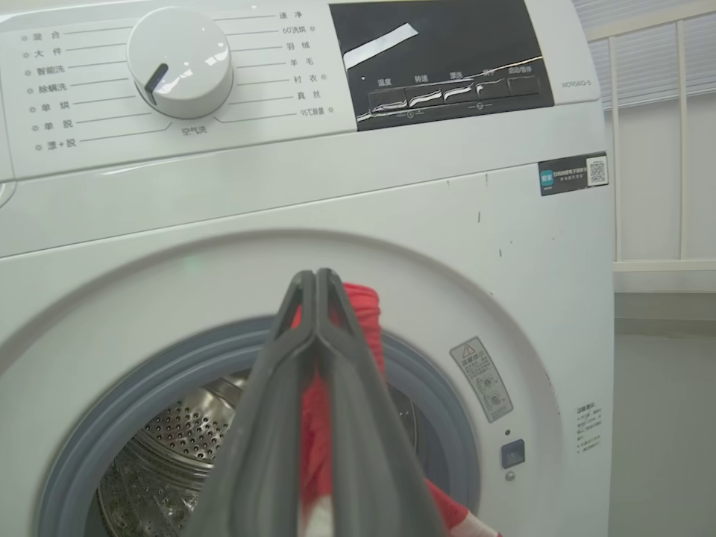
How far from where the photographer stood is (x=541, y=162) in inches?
10.84

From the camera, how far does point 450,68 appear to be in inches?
9.77

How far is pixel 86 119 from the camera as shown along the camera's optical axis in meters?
0.186

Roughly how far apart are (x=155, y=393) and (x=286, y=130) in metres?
0.188

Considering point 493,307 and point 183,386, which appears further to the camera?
point 493,307

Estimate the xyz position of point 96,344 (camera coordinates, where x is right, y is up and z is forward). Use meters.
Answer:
(-0.163, -0.048, 0.215)

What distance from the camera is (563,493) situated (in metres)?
0.340

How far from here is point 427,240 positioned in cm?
25.5

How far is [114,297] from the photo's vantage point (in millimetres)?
213

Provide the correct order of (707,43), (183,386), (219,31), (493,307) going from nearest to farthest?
1. (219,31)
2. (183,386)
3. (493,307)
4. (707,43)

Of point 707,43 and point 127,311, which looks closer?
point 127,311

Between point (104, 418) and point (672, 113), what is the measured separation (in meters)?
2.338

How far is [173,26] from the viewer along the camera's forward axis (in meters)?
0.181

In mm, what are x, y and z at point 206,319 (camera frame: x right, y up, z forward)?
(-99, -33, 234)

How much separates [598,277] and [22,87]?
0.413 metres

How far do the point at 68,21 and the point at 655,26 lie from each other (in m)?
2.234

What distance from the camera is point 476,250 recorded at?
10.59 inches

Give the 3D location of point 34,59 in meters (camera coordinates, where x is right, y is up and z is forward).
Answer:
(-0.179, 0.116, 0.178)

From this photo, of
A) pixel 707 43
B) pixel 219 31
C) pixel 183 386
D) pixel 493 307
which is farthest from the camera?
pixel 707 43

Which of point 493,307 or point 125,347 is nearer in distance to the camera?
point 125,347

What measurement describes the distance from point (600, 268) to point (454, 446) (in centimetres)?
18.7

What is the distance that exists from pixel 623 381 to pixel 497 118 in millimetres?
1295

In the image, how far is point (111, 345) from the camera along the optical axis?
0.218 m
